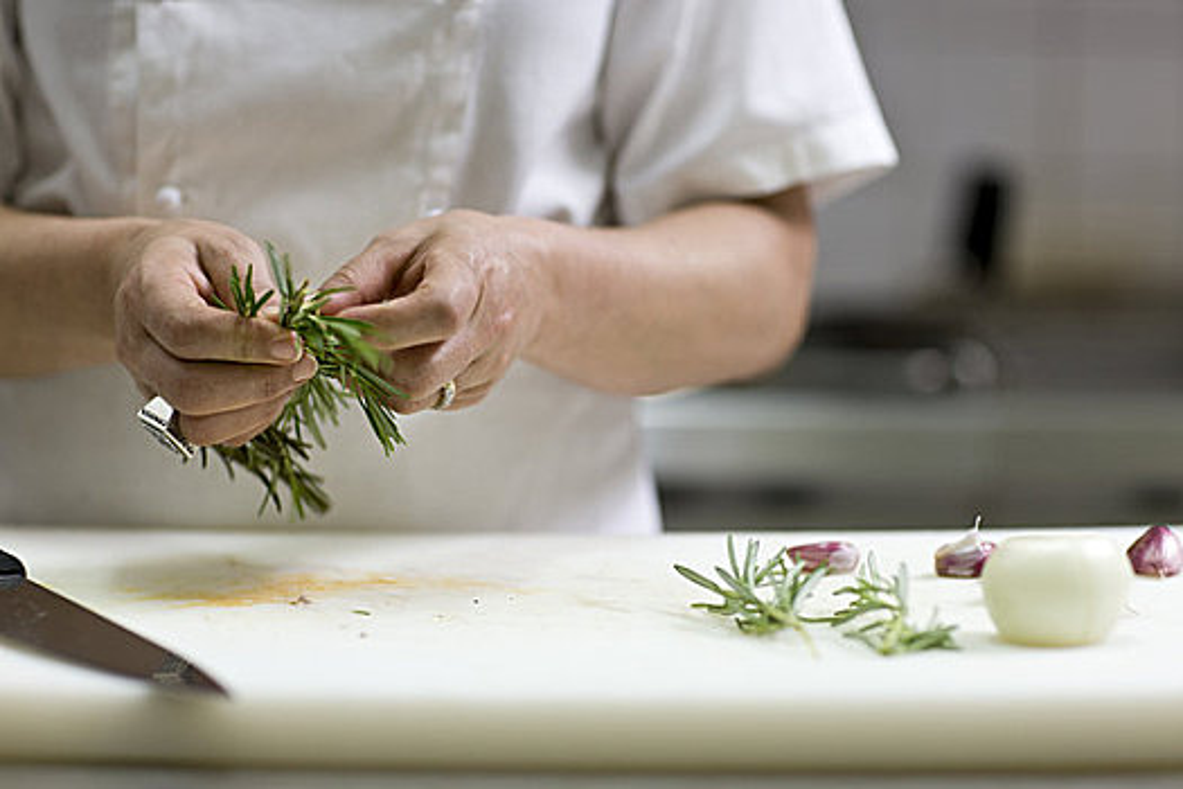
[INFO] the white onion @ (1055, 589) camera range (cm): 103.2
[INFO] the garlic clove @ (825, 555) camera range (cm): 119.0
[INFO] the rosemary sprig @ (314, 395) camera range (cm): 127.7
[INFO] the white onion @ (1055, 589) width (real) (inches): 2.5
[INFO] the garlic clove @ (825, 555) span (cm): 3.7
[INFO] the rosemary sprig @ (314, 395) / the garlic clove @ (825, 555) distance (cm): 29.5
